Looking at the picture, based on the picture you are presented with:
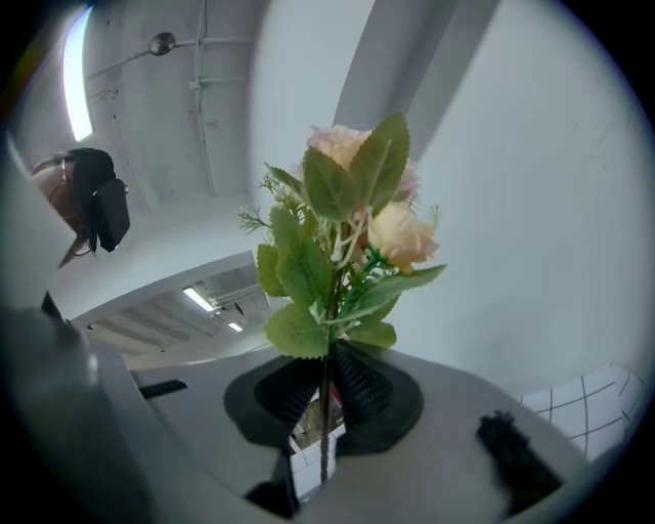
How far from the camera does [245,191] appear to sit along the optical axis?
1768mm

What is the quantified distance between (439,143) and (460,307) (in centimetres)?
39.4

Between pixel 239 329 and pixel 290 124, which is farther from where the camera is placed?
pixel 239 329

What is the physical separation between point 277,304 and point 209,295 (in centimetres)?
258.9

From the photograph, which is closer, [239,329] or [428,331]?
[428,331]

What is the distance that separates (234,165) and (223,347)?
6.034m

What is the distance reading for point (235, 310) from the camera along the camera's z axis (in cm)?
357.0

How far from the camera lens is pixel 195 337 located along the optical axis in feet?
14.436

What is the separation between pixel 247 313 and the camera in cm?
452.7

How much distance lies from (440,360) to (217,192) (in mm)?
2401

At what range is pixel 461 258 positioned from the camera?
0.294 m

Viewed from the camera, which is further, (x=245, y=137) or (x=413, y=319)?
(x=245, y=137)

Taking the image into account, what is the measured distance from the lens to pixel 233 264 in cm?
138.7

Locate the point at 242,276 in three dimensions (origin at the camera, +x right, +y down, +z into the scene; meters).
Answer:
(-1.894, 0.317, 3.034)

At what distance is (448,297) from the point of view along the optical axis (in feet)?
1.118

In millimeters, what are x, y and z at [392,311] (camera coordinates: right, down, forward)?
(233, 187, 543)

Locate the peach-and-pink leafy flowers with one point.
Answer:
(354, 205)

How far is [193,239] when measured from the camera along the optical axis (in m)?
1.238
